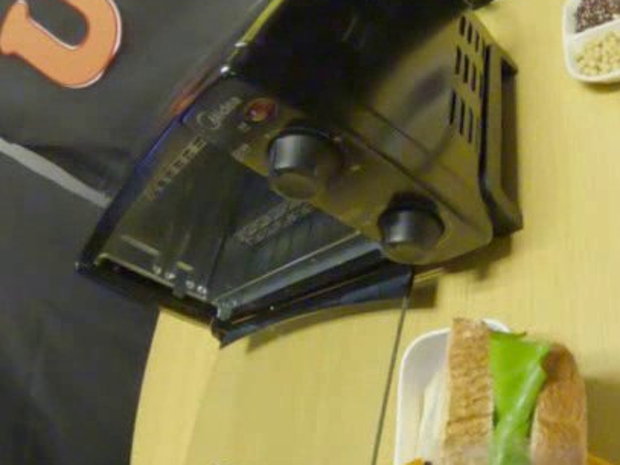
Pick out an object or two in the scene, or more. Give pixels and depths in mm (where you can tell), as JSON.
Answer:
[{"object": "black electric oven", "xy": [366, 125], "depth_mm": 219}, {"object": "white plate", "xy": [419, 384]}, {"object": "lettuce sandwich", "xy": [511, 461], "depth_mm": 105}]

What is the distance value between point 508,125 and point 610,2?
0.142 m

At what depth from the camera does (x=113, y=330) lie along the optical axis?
0.854 m

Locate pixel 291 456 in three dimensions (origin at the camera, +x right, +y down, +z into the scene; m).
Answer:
(-0.027, 0.196, 0.352)

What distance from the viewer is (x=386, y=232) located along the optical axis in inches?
10.03

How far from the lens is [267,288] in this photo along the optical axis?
1.367ft

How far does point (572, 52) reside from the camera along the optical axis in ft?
0.949

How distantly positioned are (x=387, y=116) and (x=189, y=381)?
1.747 feet

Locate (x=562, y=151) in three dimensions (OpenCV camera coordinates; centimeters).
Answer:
(15.7, -6.2, 27.7)

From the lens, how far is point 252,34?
7.58 inches

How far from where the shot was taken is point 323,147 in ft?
0.704

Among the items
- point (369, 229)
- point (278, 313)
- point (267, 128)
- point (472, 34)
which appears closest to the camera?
point (267, 128)

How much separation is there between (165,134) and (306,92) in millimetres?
89

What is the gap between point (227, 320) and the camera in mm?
460

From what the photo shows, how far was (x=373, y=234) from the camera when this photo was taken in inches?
10.75

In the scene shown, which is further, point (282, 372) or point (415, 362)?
point (282, 372)

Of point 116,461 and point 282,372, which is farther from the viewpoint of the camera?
point 116,461
